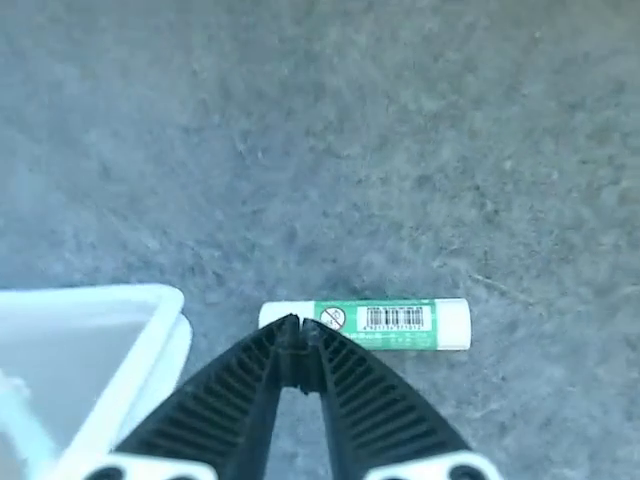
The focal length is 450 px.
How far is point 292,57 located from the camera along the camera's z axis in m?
0.223

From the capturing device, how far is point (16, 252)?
8.67 inches

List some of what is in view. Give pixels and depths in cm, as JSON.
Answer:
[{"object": "green-and-white glue stick", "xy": [372, 324], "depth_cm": 17.4}]

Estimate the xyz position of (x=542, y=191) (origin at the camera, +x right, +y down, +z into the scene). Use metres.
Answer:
(0.089, -0.021, 0.192)

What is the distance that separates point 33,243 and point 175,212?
7.3cm

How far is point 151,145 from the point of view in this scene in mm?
223

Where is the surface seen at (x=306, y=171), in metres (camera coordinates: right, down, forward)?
(-0.012, -0.032, 0.208)

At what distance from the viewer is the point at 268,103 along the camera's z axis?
21.9cm

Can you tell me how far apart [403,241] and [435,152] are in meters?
0.043

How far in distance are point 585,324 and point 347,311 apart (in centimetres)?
9.4

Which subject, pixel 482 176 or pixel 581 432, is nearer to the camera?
pixel 581 432

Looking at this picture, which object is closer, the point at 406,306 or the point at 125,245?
the point at 406,306

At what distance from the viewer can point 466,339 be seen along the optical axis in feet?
0.555

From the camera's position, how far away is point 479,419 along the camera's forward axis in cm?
17.6

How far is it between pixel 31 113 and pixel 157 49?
0.246ft

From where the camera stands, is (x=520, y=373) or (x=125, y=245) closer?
(x=520, y=373)

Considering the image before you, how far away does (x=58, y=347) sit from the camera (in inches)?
8.06

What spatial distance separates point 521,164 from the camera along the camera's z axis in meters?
0.196
